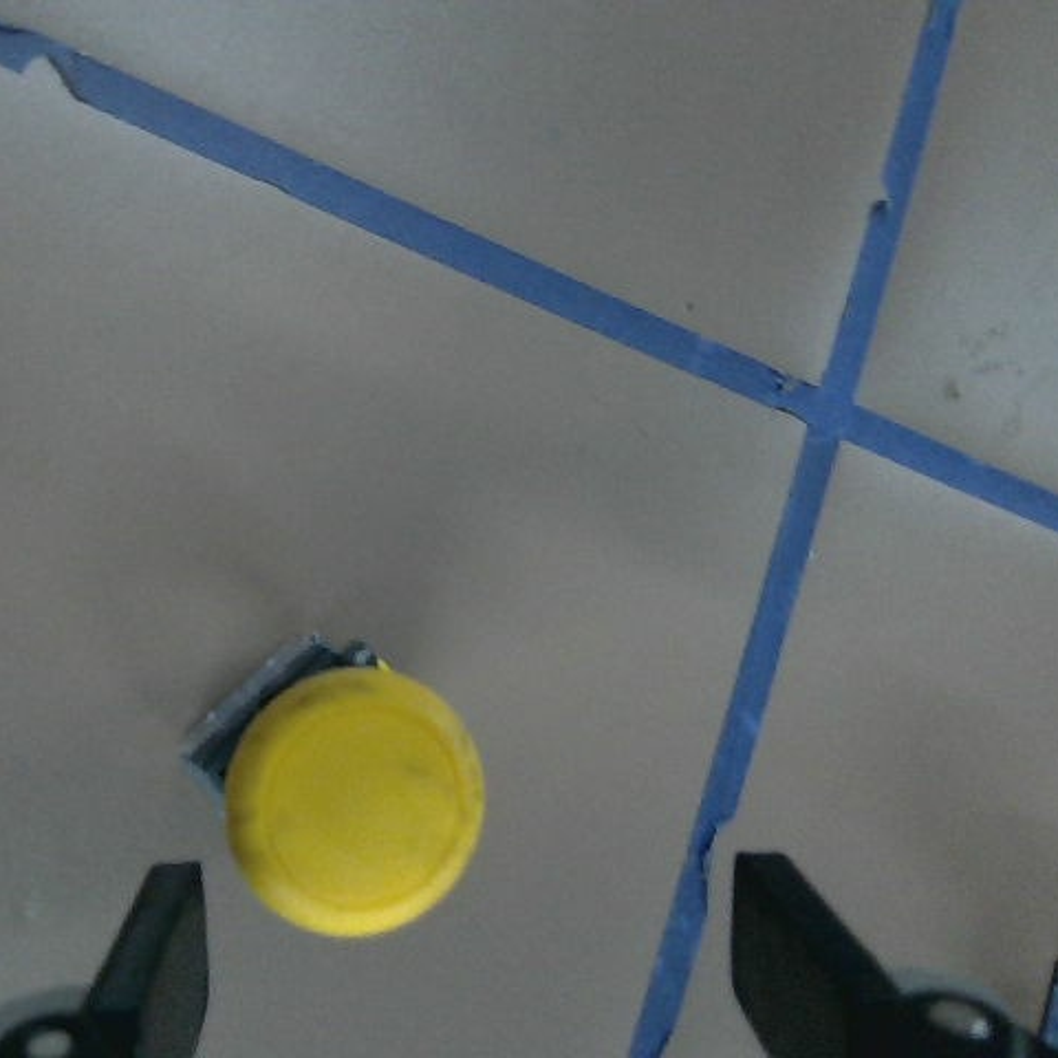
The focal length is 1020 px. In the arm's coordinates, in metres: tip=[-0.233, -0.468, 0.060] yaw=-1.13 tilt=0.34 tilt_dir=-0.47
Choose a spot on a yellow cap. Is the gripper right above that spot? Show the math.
Yellow cap: at (355, 794)
Where the gripper would land: (355, 822)
Offset right in the picture ≈ -0.018 m
Offset up in the picture ≈ 0.017 m
Picture right, in the arm's axes = (cos(yaw), sin(yaw)) = (cos(-1.13), sin(-1.13)) = (0.427, -0.904)
Picture up, in the arm's axes = (-sin(yaw), cos(yaw)) = (0.904, 0.427)
Move = offset right × picture right + offset up × picture up = -0.018 × (0.427, -0.904) + 0.017 × (0.904, 0.427) = (0.008, 0.024) m
New position = tip + move = (-0.233, -0.468) + (0.008, 0.024) = (-0.225, -0.444) m
Distance to move = √(0.008² + 0.024²) = 0.025 m
Lined up (within 0.02 m)? 0.025 ≥ 0.02, so no
